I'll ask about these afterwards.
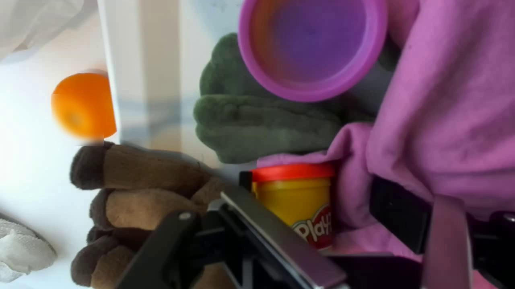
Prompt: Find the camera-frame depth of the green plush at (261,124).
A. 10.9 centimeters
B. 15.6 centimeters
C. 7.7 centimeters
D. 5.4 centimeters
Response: B. 15.6 centimeters

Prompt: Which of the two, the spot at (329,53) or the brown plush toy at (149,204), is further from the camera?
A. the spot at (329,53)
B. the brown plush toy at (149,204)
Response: B. the brown plush toy at (149,204)

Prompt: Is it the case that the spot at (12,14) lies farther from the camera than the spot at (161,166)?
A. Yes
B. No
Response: A. Yes

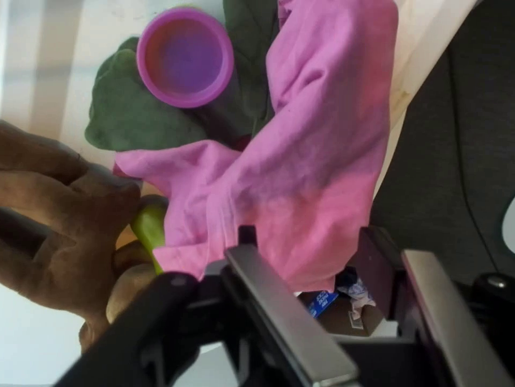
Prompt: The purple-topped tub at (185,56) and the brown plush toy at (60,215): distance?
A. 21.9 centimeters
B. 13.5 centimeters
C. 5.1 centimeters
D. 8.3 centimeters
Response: B. 13.5 centimeters

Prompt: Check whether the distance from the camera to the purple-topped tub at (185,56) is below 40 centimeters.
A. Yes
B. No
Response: A. Yes

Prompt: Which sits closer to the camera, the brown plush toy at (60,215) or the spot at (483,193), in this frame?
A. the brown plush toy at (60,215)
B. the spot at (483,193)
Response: A. the brown plush toy at (60,215)

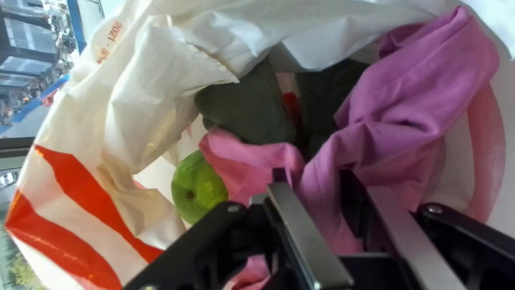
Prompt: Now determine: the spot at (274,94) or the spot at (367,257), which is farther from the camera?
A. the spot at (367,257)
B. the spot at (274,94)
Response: B. the spot at (274,94)

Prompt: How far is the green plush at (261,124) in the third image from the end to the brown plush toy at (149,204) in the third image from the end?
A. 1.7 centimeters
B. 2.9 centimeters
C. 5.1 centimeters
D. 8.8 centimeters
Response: D. 8.8 centimeters

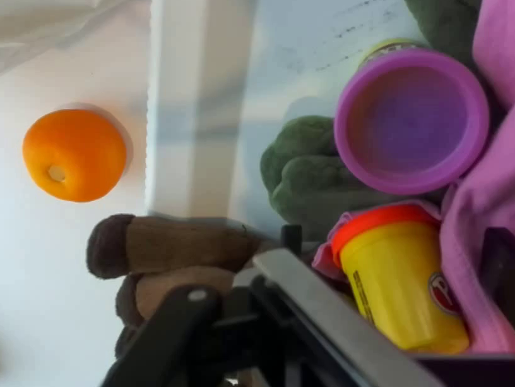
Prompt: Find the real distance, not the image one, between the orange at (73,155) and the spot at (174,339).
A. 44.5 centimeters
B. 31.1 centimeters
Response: B. 31.1 centimeters

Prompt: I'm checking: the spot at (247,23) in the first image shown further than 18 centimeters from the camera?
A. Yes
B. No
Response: B. No

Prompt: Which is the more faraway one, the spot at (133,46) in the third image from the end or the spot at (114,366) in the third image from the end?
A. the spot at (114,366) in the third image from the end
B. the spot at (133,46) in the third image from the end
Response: B. the spot at (133,46) in the third image from the end

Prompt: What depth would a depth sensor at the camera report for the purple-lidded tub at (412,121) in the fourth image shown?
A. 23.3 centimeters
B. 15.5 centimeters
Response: B. 15.5 centimeters

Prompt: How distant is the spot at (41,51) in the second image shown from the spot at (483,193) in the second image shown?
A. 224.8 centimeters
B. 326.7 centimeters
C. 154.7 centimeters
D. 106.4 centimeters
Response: C. 154.7 centimeters

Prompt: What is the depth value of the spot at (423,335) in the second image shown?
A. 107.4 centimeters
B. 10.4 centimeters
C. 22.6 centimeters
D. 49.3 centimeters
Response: B. 10.4 centimeters

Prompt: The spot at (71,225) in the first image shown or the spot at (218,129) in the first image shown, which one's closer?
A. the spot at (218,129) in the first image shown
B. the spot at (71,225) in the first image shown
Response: A. the spot at (218,129) in the first image shown

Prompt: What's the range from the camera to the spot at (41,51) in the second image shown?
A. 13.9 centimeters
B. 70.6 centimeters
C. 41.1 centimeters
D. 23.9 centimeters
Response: D. 23.9 centimeters

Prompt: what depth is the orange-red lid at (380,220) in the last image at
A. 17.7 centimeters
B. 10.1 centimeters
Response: A. 17.7 centimeters

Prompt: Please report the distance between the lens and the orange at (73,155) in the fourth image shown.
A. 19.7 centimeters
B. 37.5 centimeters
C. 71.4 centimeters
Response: B. 37.5 centimeters

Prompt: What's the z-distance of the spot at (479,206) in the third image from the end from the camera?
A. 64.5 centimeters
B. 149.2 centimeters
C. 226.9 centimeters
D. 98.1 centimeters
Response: B. 149.2 centimeters

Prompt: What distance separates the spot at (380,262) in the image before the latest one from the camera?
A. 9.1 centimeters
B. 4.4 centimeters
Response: A. 9.1 centimeters

